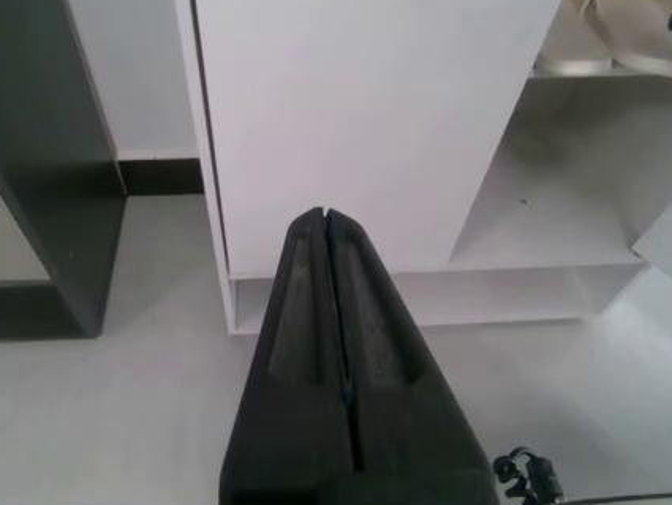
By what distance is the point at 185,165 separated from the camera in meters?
0.715

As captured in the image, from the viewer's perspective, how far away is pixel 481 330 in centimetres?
67.1

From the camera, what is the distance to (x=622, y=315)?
2.298ft

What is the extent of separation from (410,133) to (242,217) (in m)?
0.160

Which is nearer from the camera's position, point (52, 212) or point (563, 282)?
point (52, 212)

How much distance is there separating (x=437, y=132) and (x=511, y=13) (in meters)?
0.097

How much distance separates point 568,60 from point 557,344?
0.372 meters

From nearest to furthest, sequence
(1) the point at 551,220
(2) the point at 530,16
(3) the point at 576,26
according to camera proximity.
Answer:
(2) the point at 530,16 < (3) the point at 576,26 < (1) the point at 551,220

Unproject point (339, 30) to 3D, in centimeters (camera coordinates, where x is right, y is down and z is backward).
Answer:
(0.1, -14.1, -32.9)

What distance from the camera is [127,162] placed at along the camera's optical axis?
692mm

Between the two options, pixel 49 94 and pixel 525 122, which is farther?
pixel 525 122

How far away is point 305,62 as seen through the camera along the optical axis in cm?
34.2

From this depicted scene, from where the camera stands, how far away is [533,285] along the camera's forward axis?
67.1cm

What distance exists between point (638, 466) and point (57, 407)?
644 mm

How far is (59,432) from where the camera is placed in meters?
0.532

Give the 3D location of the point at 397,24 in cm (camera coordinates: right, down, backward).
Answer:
(3.9, -14.5, -33.2)

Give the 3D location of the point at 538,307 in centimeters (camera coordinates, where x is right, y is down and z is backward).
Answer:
(24.7, 6.8, -66.0)

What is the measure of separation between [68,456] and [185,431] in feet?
0.410

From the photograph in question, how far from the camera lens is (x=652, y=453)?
1.981 ft

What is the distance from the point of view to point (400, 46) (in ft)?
1.132

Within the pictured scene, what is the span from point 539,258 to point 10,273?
54.5 centimetres

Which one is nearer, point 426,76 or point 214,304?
point 426,76

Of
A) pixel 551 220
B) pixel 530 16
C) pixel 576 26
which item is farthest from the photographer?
pixel 551 220
